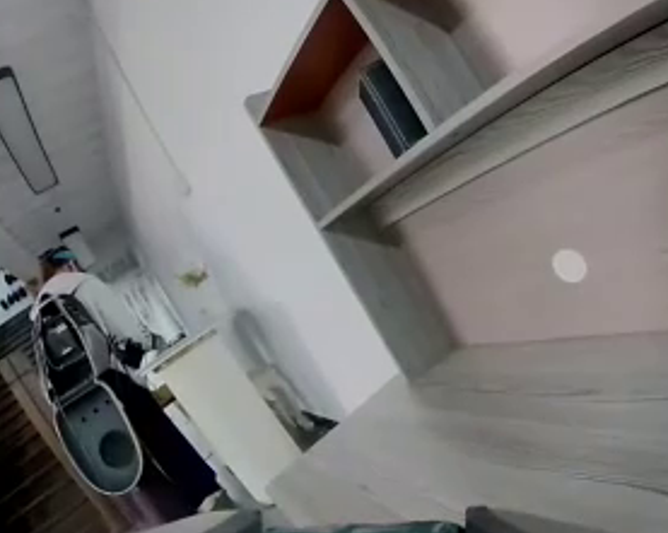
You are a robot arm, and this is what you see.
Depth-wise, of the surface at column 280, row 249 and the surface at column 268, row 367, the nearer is the surface at column 280, row 249.
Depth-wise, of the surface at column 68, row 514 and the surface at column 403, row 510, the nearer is the surface at column 403, row 510.
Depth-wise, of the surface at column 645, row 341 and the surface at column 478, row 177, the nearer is the surface at column 645, row 341.
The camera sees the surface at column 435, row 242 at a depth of 63.6 centimetres.
